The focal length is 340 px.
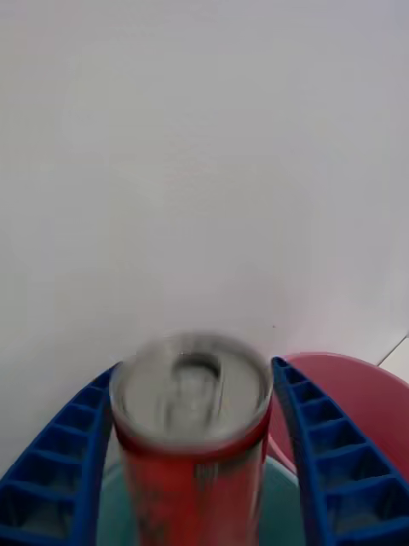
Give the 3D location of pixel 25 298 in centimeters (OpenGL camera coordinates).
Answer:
(-8.0, -1.1, -15.1)

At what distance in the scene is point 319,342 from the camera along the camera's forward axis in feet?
1.361

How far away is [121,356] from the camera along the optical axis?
0.202 meters

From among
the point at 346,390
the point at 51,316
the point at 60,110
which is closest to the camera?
the point at 60,110

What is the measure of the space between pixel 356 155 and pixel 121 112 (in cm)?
24.0

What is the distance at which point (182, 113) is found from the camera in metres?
0.170

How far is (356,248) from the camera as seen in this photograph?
385mm

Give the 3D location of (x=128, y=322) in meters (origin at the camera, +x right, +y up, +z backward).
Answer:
(-0.044, -0.028, -0.196)

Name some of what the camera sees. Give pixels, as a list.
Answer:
- can [192, 444]

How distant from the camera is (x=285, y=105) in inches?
8.60

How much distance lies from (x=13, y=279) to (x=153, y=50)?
0.119m

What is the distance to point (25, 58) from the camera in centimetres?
12.0

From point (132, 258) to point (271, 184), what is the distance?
0.117 meters

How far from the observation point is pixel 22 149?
0.424 feet

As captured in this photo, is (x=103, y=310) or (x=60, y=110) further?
(x=103, y=310)

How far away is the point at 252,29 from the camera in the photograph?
18.0 cm

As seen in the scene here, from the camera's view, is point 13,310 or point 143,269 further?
point 143,269

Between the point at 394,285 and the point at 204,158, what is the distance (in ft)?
1.600
